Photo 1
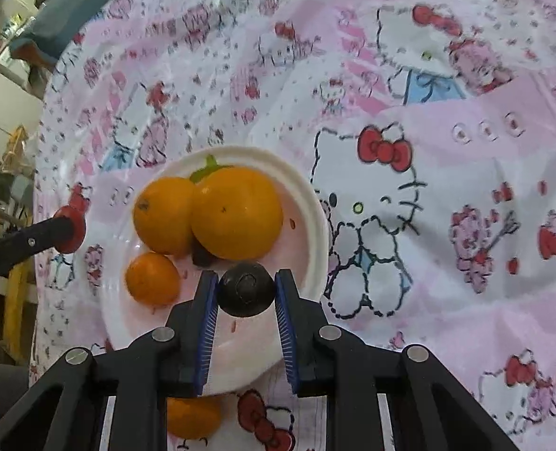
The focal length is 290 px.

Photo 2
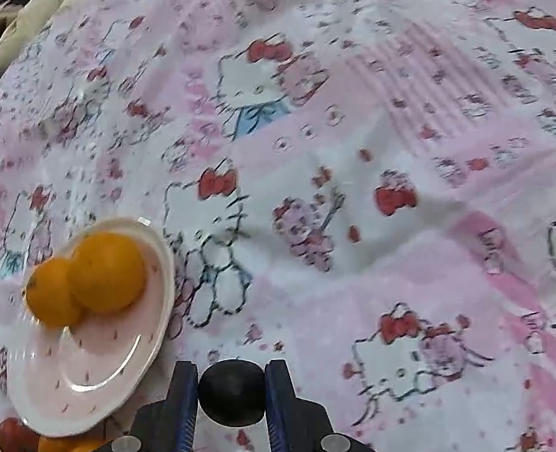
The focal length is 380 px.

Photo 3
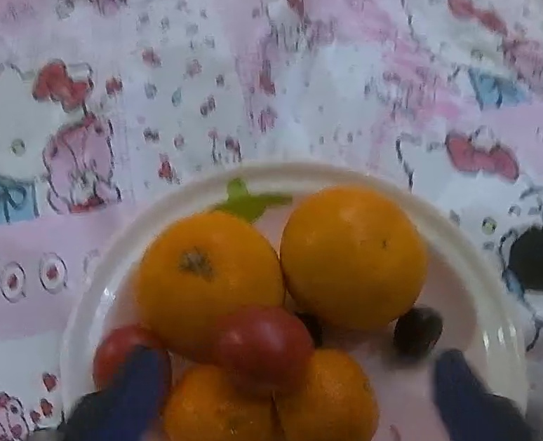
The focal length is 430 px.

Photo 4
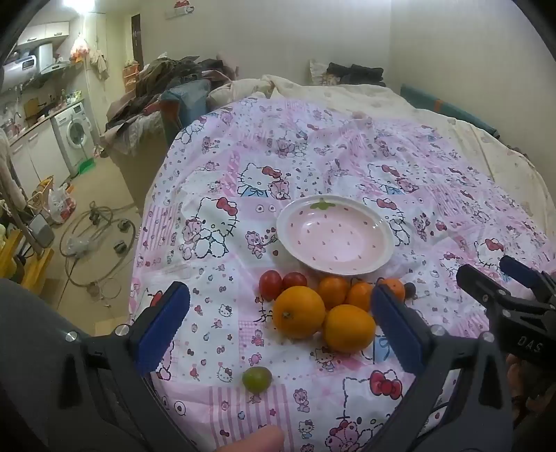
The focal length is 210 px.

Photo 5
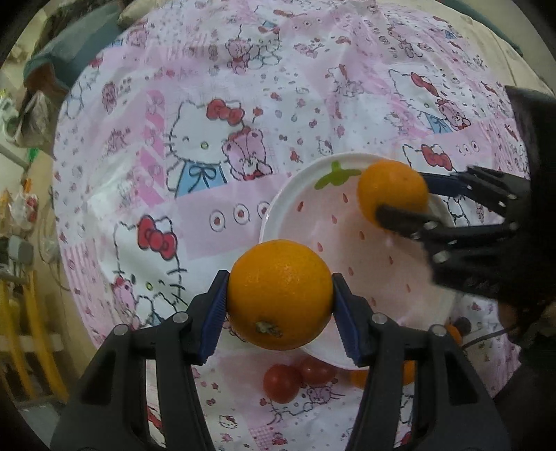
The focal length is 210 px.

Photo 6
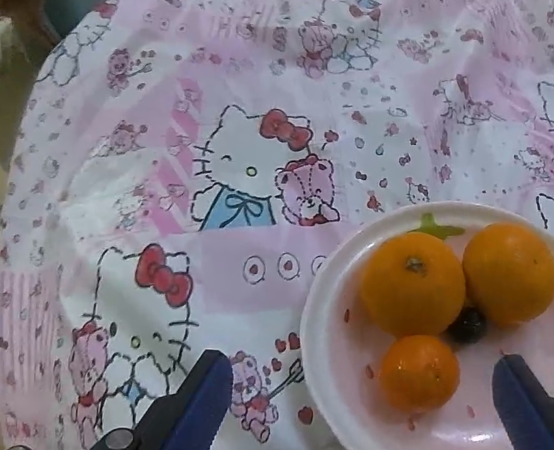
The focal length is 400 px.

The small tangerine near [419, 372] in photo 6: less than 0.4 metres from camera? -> Yes.
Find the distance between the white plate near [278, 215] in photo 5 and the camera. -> 0.183 metres.
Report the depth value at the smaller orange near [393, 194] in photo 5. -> 0.141 metres.
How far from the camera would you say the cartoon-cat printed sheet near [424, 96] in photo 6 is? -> 0.327 metres.
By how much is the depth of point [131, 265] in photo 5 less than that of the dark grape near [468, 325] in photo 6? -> 0.046 metres.
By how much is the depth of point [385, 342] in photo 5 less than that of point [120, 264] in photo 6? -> 0.199 metres.
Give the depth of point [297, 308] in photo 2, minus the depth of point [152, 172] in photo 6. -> -0.073 metres.
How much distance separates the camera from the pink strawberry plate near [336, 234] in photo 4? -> 0.368 metres.
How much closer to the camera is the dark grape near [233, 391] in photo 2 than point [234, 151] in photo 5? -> 0.100 metres.
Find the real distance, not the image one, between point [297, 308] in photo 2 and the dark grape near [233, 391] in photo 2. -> 0.129 metres.
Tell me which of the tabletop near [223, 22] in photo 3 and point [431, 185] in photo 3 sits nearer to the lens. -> Point [431, 185] in photo 3.
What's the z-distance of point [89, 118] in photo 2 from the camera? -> 0.461 metres.
